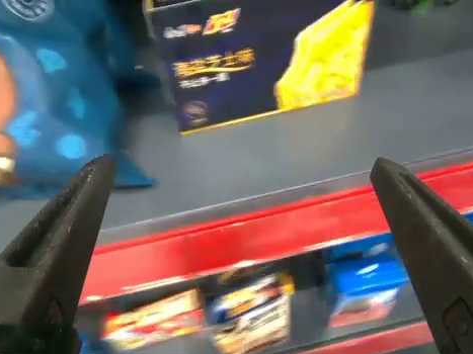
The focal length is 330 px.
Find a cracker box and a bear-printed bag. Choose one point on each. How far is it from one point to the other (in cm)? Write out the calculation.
Cracker box: pixel (262, 57), depth: about 25.7 cm
Bear-printed bag: pixel (8, 115), depth: about 21.4 cm
Difference in the image plane: about 17.9 cm
Depth difference = 25.7 - 21.4 = 4.3 cm
Straight-line distance = sqrt(difference in the image plane^2 + depth difference^2) = sqrt(17.9^2 + 4.3^2) = 18.4 cm
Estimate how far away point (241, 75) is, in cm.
26.3
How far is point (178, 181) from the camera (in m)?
0.263
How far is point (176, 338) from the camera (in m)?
0.603
